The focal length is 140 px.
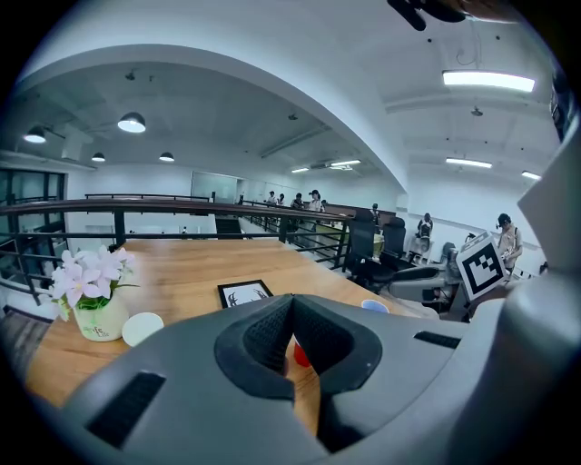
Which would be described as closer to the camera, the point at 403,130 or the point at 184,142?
the point at 403,130

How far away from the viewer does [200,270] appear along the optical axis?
460 mm

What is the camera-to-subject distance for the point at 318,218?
1488 millimetres

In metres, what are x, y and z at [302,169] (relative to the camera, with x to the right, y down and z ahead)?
(0.535, -2.685, 5.796)

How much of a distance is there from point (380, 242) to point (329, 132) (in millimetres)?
3359

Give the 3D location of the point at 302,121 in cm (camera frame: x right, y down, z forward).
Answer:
(32.8, -296.2, 316.8)

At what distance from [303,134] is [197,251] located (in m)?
4.51

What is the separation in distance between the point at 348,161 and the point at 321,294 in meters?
5.53

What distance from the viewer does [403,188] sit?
344.5cm

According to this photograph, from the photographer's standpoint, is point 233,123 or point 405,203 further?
point 405,203

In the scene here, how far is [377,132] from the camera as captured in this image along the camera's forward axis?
6.474 feet

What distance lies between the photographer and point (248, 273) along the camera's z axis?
51.4 cm

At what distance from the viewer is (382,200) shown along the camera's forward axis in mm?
4672

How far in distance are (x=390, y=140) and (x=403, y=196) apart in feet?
8.07

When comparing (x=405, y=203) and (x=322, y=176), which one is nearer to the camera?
(x=405, y=203)

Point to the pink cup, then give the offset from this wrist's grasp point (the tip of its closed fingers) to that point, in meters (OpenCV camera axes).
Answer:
(300, 353), offset (0.011, 0.172, 0.089)

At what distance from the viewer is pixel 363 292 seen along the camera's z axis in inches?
19.26

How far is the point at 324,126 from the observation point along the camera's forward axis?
316.4cm
